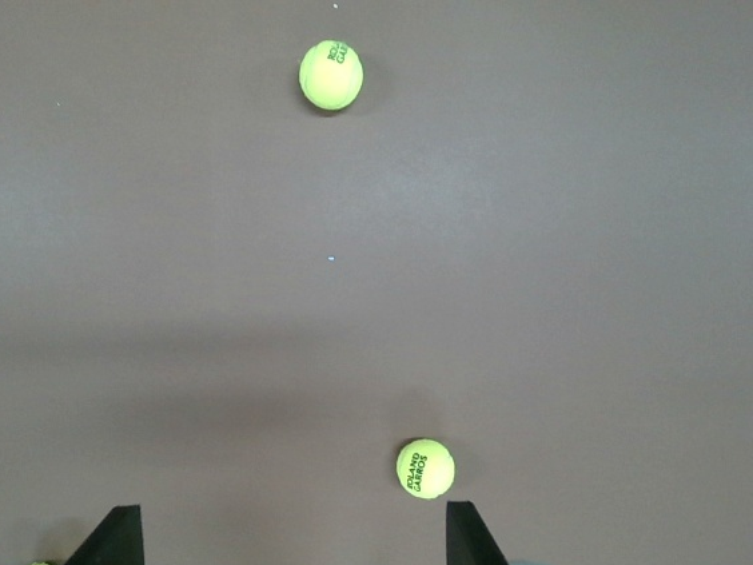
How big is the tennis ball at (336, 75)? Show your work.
Physical size ≈ 6.7 cm
Opposite edges: (299, 75), (362, 75)
Size in the image = 362 - 299 = 63 px
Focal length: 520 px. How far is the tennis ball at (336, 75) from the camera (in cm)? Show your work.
Distance from the camera = focal length × physical size / size in the image = 520 × 6.7 / 63 = 55.3 cm
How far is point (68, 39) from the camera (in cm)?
59.0
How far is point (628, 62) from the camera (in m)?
0.583
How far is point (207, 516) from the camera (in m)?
0.676
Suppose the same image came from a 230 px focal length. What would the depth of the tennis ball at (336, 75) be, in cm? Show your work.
Distance from the camera = focal length × physical size / size in the image = 230 × 6.7 / 63 = 24.5 cm
